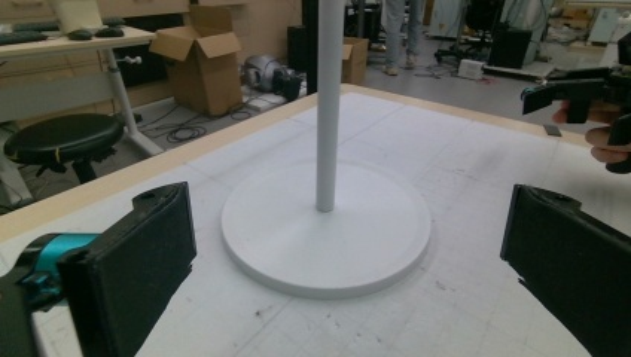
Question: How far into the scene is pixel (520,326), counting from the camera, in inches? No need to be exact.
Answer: 9 in

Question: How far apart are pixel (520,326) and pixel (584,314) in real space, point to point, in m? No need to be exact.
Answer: 0.20 m

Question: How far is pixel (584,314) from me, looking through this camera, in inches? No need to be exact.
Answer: 3 in

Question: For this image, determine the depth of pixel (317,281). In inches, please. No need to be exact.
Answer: 10 in

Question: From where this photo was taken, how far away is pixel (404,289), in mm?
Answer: 261 mm

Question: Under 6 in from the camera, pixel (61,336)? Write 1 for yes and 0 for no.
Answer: 0

